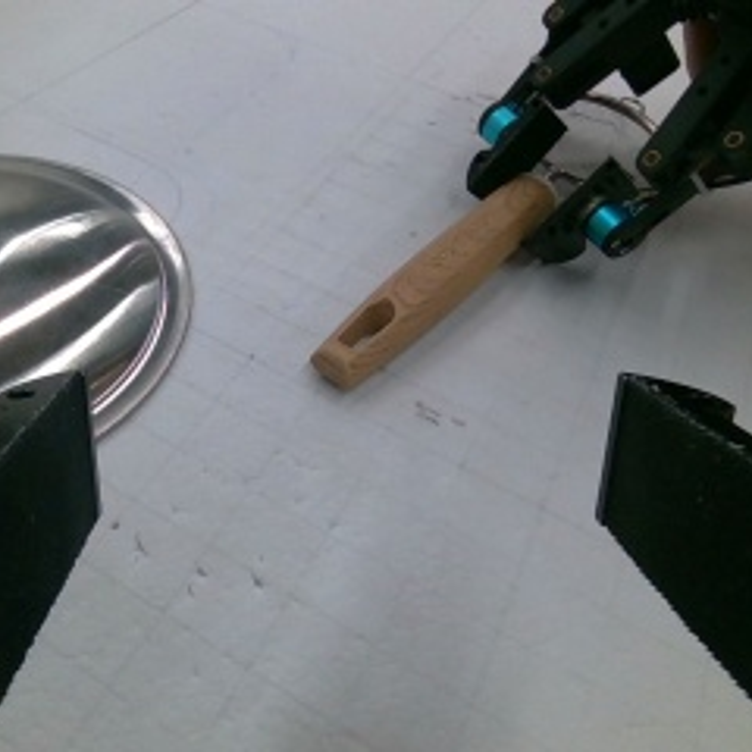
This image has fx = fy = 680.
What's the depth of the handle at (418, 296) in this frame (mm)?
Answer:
214 millimeters
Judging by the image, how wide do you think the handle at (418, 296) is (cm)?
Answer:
2.0 centimeters
